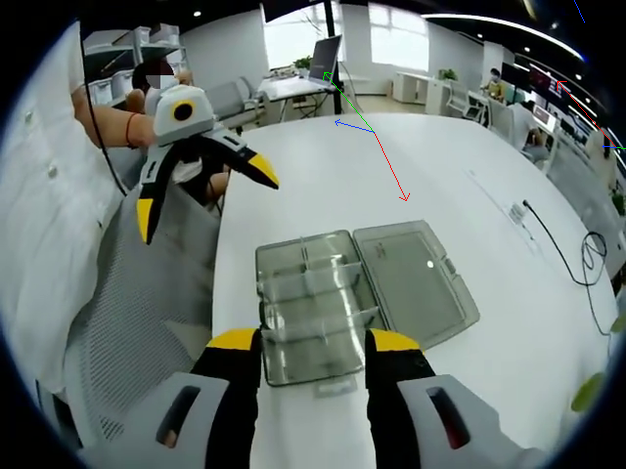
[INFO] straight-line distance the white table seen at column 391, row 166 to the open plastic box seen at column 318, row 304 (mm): 352
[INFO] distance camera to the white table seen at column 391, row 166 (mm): 428
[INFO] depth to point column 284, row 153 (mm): 508
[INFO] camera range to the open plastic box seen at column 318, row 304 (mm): 240
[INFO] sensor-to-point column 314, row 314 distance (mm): 232
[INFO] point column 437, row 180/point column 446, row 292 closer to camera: point column 446, row 292
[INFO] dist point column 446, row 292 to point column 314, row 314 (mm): 162
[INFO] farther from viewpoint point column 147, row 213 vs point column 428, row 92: point column 428, row 92
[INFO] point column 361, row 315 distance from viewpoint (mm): 185
